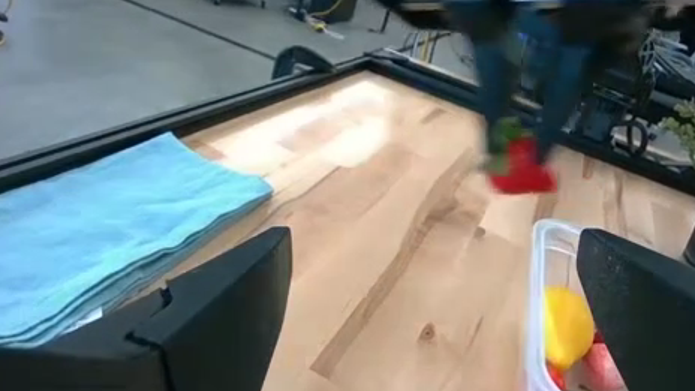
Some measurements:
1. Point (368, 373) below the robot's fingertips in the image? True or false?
True.
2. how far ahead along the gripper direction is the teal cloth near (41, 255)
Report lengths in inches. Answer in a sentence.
Moving straight along its axis, the tool tip reaches the level of the teal cloth near (41, 255) after 5.9 in.
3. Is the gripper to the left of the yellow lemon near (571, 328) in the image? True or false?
true
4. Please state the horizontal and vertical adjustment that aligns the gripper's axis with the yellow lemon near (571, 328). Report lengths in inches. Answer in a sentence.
The alignment correction needed for the yellow lemon near (571, 328) in the gripper frame is 3.9 in right and 5.6 in down.
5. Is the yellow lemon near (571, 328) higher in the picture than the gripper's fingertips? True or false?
False.
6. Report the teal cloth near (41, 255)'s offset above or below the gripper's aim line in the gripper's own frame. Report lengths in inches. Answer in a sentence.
The TCP, moving up or down in gripper coordinates to center on the teal cloth near (41, 255), needs to go 3.6 in down.
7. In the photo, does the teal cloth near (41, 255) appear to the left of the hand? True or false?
true
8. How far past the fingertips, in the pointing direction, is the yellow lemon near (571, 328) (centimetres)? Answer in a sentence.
The remaining forward travel before the fingers are even with the yellow lemon near (571, 328) is 15.1 cm.
